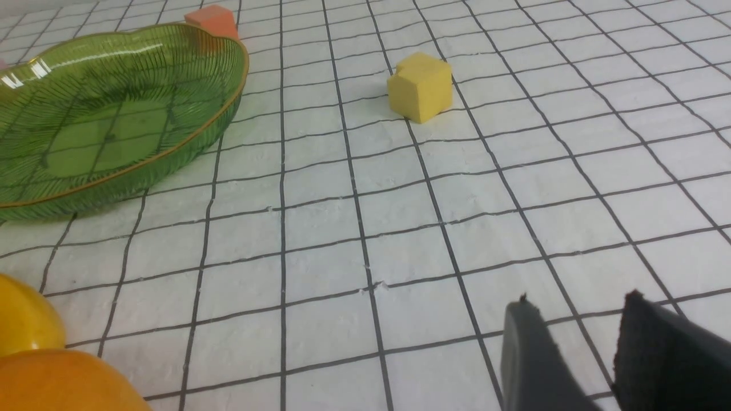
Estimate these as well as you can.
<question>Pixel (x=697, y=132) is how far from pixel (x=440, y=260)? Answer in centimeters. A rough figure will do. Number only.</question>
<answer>20</answer>
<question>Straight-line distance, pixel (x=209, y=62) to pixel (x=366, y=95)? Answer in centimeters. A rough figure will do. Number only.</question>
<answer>16</answer>
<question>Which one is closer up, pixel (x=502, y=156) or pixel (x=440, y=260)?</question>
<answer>pixel (x=440, y=260)</answer>
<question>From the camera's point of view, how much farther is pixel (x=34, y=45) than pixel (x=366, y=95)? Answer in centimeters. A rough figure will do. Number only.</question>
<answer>16</answer>
